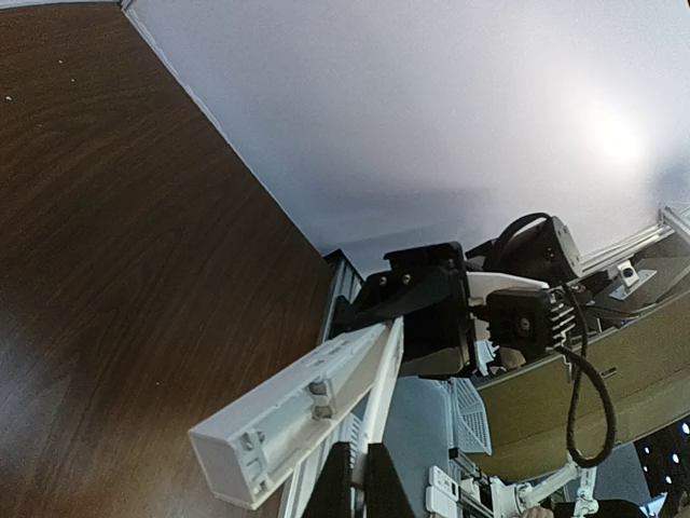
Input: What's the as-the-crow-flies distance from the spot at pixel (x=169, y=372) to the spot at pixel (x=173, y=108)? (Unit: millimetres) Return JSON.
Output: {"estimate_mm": 414}
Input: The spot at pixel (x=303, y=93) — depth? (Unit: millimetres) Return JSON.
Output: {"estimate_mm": 594}
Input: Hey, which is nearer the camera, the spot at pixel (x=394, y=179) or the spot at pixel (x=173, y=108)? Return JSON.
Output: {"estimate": "spot at pixel (x=173, y=108)"}
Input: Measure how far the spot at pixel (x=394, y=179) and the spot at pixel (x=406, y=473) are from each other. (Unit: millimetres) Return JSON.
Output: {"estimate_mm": 564}
